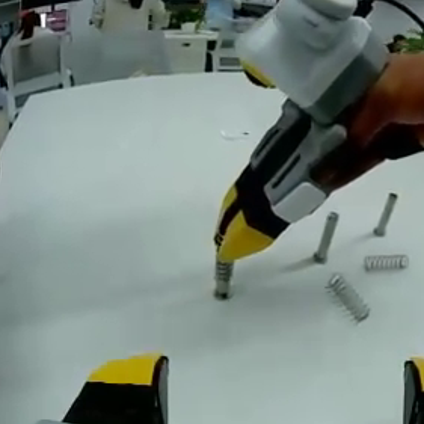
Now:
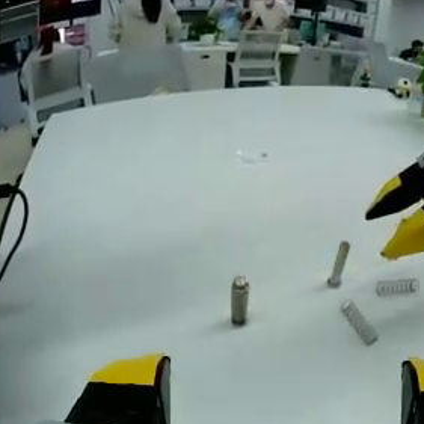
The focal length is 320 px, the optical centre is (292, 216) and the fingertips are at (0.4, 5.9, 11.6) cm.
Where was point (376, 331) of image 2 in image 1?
[367, 307]
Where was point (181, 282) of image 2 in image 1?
[162, 256]
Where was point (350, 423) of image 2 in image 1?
[344, 405]
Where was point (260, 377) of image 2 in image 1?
[247, 357]
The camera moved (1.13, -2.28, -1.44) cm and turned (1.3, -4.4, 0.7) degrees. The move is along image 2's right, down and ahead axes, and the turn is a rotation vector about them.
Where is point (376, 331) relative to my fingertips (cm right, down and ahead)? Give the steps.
In image 1: (367, 307)
Lens distortion: too large to triangulate
Depth ≈ 30.6 cm
Right of the camera ≈ 8.7 cm
Down from the camera ≈ 11.8 cm
From the fingertips = (right, down, depth) − fingertips = (8.7, 11.8, 30.6) − (0.4, 5.9, 11.6) = (8.3, 5.9, 19.0) cm
Between the fingers? no
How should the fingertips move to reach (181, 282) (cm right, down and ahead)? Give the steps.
In image 1: (162, 256)
Lens distortion: too large to triangulate
Depth ≈ 33.2 cm
Right of the camera ≈ -12.2 cm
Down from the camera ≈ 7.3 cm
From the fingertips = (right, down, depth) − fingertips = (-12.2, 7.3, 33.2) − (0.4, 5.9, 11.6) = (-12.6, 1.4, 21.6) cm
Between the fingers? no
